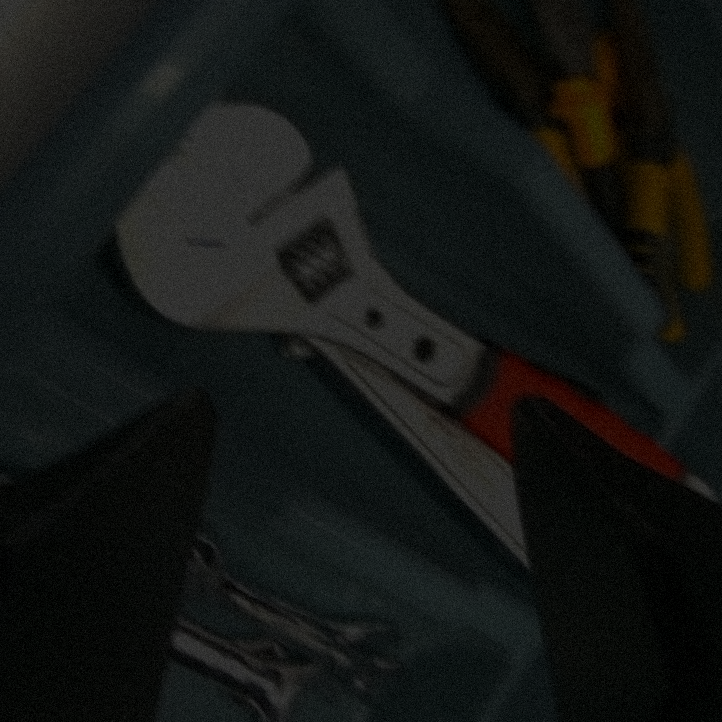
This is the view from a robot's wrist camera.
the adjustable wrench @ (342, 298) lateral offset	1.0 cm to the left
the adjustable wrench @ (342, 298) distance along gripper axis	7.0 cm
